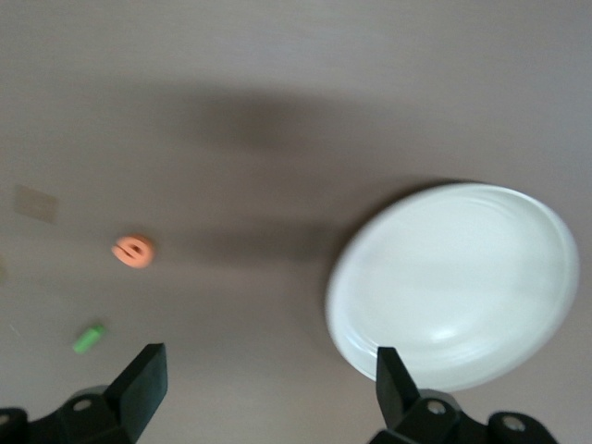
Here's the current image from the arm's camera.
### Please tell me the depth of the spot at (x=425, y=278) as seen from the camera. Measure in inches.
11.9 in

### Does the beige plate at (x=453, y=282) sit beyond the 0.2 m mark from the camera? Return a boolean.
true

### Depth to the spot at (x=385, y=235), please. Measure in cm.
27.8 cm

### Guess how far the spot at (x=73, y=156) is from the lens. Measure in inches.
10.0 in

